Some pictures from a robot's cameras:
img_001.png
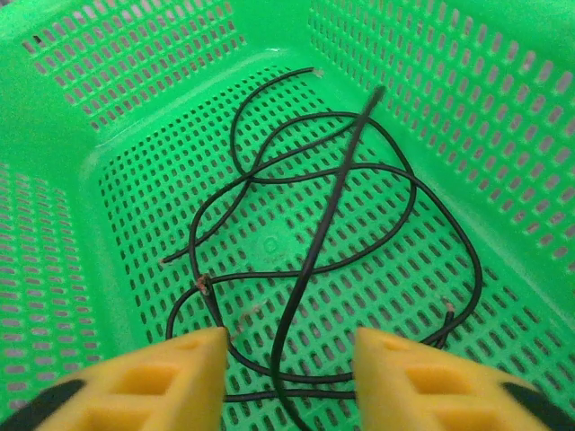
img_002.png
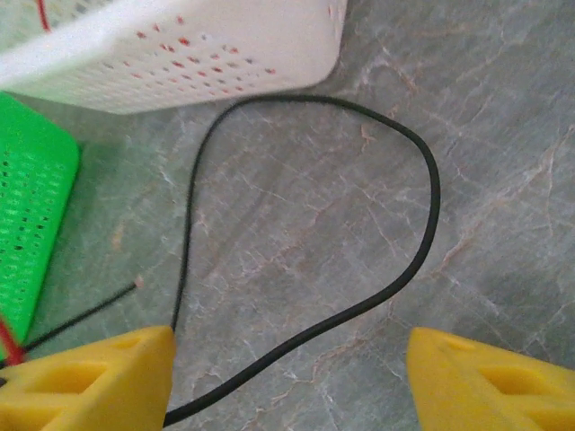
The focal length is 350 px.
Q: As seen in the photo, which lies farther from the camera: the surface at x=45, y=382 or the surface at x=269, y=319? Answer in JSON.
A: {"estimate": "surface at x=269, y=319"}
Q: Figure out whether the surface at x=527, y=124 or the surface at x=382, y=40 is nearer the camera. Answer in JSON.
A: {"estimate": "surface at x=527, y=124"}
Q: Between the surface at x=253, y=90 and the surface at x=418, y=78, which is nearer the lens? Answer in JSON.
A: {"estimate": "surface at x=418, y=78"}
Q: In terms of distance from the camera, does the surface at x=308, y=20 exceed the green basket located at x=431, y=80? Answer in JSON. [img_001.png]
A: {"estimate": true}
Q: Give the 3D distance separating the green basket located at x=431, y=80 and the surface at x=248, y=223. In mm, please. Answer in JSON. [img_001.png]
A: {"estimate_mm": 124}
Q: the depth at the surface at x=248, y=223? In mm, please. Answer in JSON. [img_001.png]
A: {"estimate_mm": 209}
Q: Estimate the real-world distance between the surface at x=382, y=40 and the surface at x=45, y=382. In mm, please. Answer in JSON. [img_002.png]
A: {"estimate_mm": 189}
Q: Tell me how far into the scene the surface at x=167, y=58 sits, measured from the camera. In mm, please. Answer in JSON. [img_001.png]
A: {"estimate_mm": 256}
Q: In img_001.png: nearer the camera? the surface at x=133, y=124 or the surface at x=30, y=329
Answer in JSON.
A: {"estimate": "surface at x=30, y=329"}
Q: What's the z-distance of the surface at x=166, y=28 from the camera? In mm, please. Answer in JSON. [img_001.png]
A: {"estimate_mm": 243}
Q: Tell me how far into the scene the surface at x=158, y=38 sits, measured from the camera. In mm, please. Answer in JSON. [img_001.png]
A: {"estimate_mm": 245}
